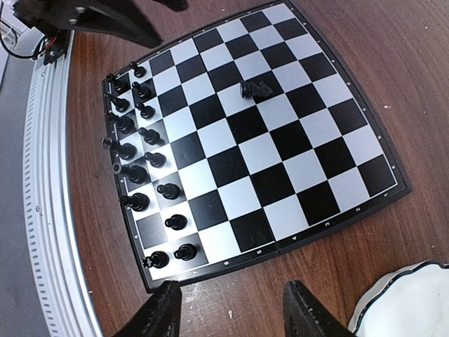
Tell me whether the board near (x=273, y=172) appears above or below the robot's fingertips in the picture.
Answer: above
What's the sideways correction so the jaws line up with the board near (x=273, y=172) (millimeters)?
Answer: 39 right
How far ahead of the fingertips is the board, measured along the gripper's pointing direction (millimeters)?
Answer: 130
